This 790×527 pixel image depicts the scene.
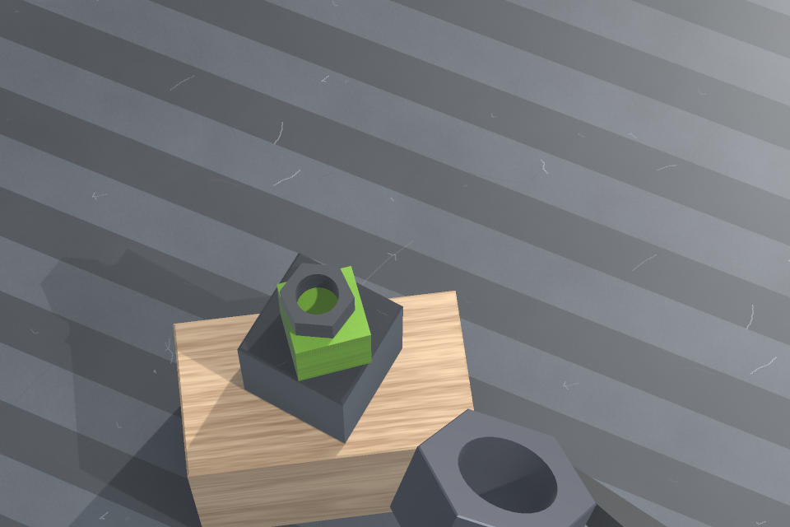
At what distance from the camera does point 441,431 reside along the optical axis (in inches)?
15.62

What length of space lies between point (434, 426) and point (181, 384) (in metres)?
0.08

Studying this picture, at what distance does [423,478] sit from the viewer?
0.39 meters

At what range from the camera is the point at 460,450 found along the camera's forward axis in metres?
0.39

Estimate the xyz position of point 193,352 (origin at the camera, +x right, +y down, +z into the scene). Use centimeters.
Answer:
(-6.6, 2.9, 66.7)

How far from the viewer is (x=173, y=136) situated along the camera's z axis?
776 mm

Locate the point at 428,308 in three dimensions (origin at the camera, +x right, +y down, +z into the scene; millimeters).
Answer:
(11, 15, 674)

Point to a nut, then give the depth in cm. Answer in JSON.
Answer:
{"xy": [493, 473], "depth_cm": 40.7}

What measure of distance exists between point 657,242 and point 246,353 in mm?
198

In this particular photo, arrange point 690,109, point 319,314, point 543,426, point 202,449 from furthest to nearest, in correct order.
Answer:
point 690,109 > point 543,426 > point 202,449 > point 319,314

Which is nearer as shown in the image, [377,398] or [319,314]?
[319,314]

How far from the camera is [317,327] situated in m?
0.60

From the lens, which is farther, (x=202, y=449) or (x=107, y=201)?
(x=107, y=201)

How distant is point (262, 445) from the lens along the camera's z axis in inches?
25.78

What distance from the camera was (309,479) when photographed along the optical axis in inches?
26.39

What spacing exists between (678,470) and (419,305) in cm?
12.1

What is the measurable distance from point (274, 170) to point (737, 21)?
19.1cm

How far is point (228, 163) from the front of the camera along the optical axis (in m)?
0.77
